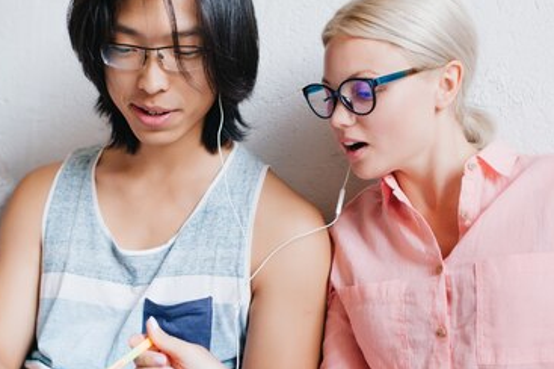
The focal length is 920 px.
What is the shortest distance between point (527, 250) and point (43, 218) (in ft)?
2.51

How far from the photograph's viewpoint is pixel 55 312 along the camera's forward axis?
141 cm

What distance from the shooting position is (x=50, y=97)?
1848 mm

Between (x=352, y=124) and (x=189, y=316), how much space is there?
1.24 feet

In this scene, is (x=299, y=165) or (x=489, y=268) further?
(x=299, y=165)

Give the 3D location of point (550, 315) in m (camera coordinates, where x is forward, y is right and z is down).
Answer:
(1.16, 0.34, 0.16)

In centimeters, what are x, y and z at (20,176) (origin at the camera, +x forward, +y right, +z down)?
(189, -53, -2)

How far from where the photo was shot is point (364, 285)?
129cm

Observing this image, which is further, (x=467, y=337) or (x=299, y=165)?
(x=299, y=165)

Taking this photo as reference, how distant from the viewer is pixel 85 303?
1.41 metres

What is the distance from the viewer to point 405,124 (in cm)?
124

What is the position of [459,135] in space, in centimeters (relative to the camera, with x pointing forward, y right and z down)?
(130, 25, -7)

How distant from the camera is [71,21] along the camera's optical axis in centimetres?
140

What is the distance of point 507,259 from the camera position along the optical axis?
1187 mm

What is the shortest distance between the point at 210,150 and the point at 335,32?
31 cm

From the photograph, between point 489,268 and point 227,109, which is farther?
point 227,109

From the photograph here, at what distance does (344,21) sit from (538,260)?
402mm

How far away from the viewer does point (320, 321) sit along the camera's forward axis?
138 centimetres

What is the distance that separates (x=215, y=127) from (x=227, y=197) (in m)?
0.12

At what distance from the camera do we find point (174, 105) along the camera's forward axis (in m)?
1.34

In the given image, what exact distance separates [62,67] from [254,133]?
0.46 meters
